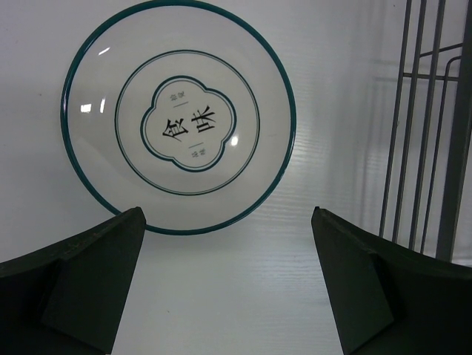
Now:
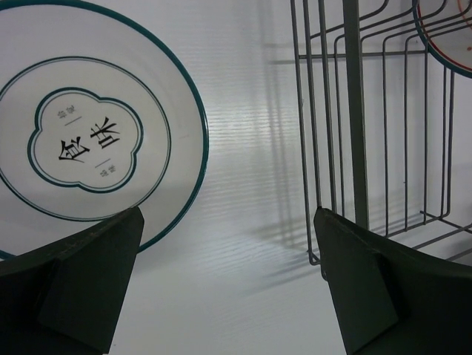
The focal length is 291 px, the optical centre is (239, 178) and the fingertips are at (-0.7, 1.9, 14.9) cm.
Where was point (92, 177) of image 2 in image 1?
[184, 155]
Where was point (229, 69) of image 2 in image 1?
[327, 79]
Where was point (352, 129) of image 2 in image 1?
[449, 159]
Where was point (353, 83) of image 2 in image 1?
[461, 110]
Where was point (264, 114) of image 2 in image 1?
[354, 129]
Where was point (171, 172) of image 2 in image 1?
[253, 165]
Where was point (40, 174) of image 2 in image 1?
[145, 144]
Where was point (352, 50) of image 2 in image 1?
[466, 75]
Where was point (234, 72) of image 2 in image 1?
[332, 83]
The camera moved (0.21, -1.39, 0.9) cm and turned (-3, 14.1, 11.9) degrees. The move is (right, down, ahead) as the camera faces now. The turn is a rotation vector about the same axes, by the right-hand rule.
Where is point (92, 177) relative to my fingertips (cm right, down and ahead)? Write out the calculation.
Same point in image 1: (184, 155)
Lens distortion: small
Without the rotation = (184, 155) rotated by (3, -14.1, -11.9) degrees = (99, 158)
Disparity in y = 158 − 177 = -19 px
Pixels from centre = 158 − 178 = -20 px
Depth = (focal length × move down − pixels from centre × move ahead) / disparity = (291 × (-1.39) − (-20) × 0.9) / (-19) = (-404.49 − (-18)) / (-19) = -386.49 / (-19) = 20.3 cm
Right of the camera = (x − centre x) × depth / focal length = (92 − 239) × 20.3 / 291 = -10.3 cm
Down from the camera = (y − centre y) × depth / focal length = (177 − 178) × 20.3 / 291 = -0.1 cm
Offset = (right, down, depth) − fingertips = (-10.3, -0.1, 20.3) − (-0.7, 1.9, 14.9) = (-9.6, -2.0, 5.4) cm
Would the fingertips close on that exact spot? no
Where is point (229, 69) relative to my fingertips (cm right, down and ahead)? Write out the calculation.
Same point in image 1: (327, 79)
Lens distortion: small
Without the rotation = (327, 79) rotated by (3, -14.1, -11.9) degrees = (231, 57)
Disparity in y = 57 − 69 = -12 px
Pixels from centre = 57 − 178 = -121 px
Depth = (focal length × move down − pixels from centre × move ahead) / disparity = (291 × (-1.39) − (-121) × 0.9) / (-12) = (-404.49 − (-108.9)) / (-12) = -295.59 / (-12) = 24.6 cm
Right of the camera = (x − centre x) × depth / focal length = (229 − 239) × 24.6 / 291 = -0.8 cm
Down from the camera = (y − centre y) × depth / focal length = (69 − 178) × 24.6 / 291 = -9.2 cm
Offset = (right, down, depth) − fingertips = (-0.8, -9.2, 24.6) − (-0.7, 1.9, 14.9) = (-0.1, -11.1, 9.7) cm
Would the fingertips close on that exact spot? no
